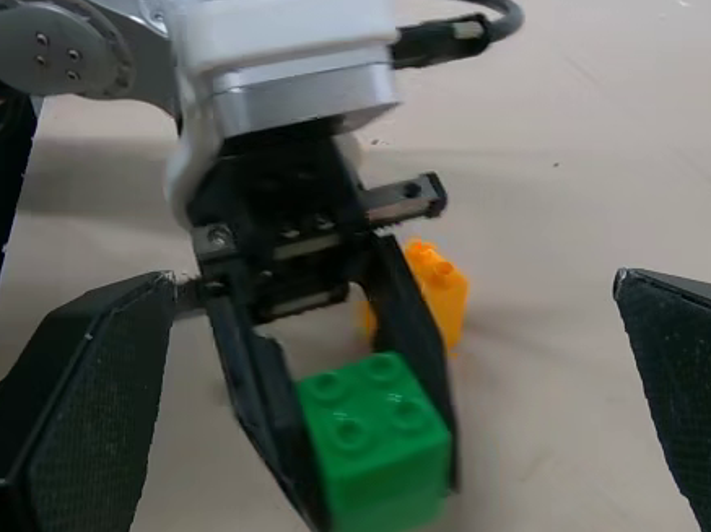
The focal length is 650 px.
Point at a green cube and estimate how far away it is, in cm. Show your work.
Pixel: (381, 438)
Edge pixels: (361, 361), (403, 531)
Span in pixels = sqrt((403 - 361)^2 + (531 - 361)^2) = 175 px
Physical span ≈ 4.6 cm
Depth = focal length * physical span / span in pixels = 650 * 4.6 / 175 = 17.1 cm
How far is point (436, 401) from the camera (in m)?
0.179
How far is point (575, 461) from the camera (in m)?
0.237
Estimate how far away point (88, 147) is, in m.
0.392
